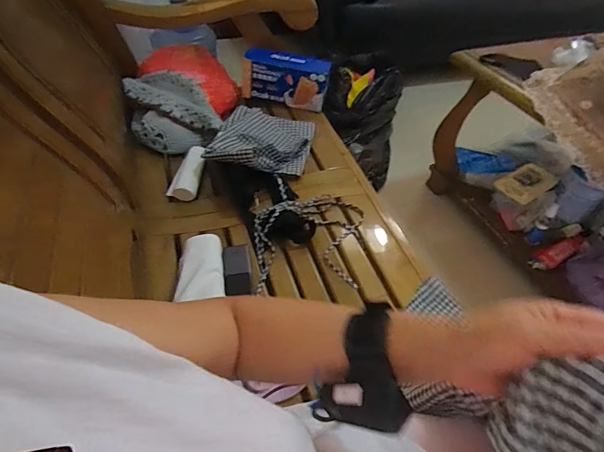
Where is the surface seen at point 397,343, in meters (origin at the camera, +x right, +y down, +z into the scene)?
(0.074, 0.091, 0.312)

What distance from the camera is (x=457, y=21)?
63.85 inches

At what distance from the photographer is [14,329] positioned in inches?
7.84

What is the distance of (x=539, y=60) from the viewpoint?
1.11 meters

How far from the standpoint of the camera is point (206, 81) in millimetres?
1144

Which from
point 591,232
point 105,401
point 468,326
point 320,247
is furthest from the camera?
point 591,232

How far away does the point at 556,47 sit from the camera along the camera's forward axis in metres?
1.08

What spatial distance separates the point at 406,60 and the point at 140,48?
1055 millimetres

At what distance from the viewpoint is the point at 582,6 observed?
1.83m

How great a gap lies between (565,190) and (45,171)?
4.310 ft

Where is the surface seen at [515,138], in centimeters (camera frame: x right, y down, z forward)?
(72.7, -29.7, 137.2)

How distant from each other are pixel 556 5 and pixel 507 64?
38.92 inches

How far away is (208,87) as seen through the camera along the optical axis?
1.14m

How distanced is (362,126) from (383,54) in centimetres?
47.1

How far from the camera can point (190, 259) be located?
0.77 metres

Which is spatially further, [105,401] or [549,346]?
[549,346]

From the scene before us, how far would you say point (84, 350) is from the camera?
0.22 m

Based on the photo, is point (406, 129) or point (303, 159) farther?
point (406, 129)

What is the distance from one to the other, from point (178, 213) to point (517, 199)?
0.95m

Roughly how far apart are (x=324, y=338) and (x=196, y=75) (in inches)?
39.47

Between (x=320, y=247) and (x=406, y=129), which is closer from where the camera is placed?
(x=320, y=247)

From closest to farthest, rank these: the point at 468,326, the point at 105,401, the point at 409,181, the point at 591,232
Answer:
the point at 105,401 < the point at 468,326 < the point at 591,232 < the point at 409,181

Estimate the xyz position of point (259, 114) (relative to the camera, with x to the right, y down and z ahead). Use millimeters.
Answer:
(-116, -305, 1104)
